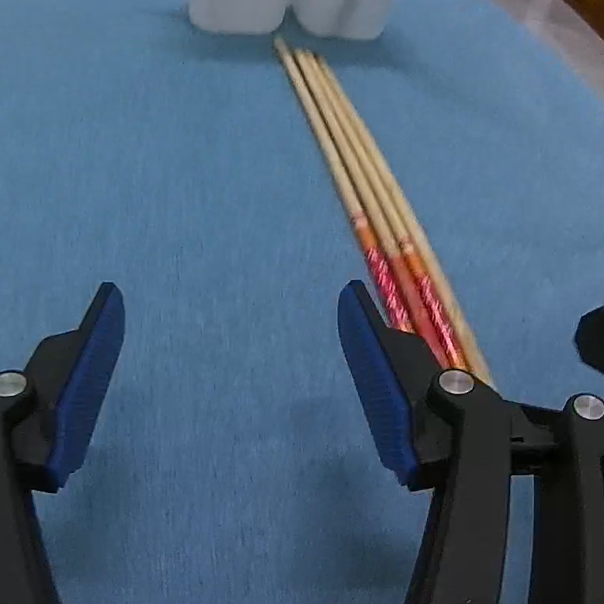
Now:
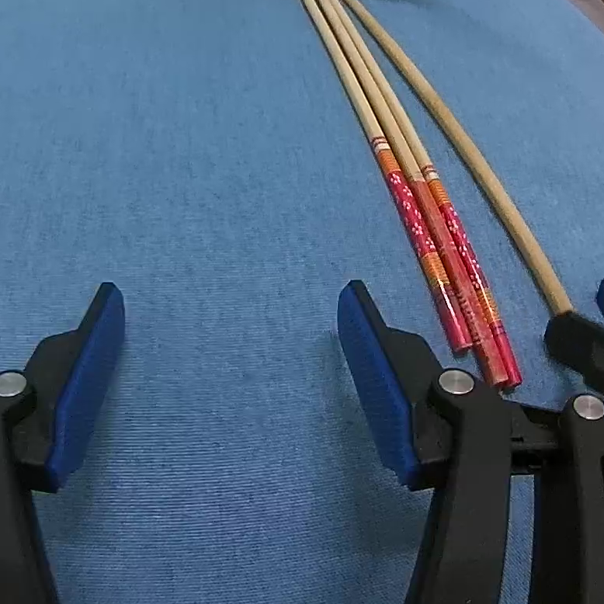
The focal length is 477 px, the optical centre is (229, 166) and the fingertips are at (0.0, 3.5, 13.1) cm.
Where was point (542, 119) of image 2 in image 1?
[517, 179]
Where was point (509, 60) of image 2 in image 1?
[488, 122]
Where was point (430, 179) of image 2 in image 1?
[406, 252]
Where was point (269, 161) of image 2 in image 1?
[253, 243]
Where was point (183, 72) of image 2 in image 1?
[174, 153]
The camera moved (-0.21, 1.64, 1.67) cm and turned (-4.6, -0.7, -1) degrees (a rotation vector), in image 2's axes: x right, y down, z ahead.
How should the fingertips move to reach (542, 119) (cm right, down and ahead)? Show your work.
In image 1: (517, 179)
Lens distortion: too large to triangulate
Depth ≈ 20.9 cm
Right of the camera ≈ 16.3 cm
Down from the camera ≈ -2.5 cm
Offset = (right, down, depth) - fingertips = (16.3, -2.5, 20.9) - (0.0, 3.5, 13.1) = (16.3, -6.0, 7.8) cm
Between the fingers? no
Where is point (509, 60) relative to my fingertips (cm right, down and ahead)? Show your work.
In image 1: (488, 122)
Lens distortion: too large to triangulate
Depth ≈ 24.3 cm
Right of the camera ≈ 16.7 cm
Down from the camera ≈ -6.3 cm
Offset = (right, down, depth) - fingertips = (16.7, -6.3, 24.3) - (0.0, 3.5, 13.1) = (16.7, -9.8, 11.2) cm
Between the fingers? no
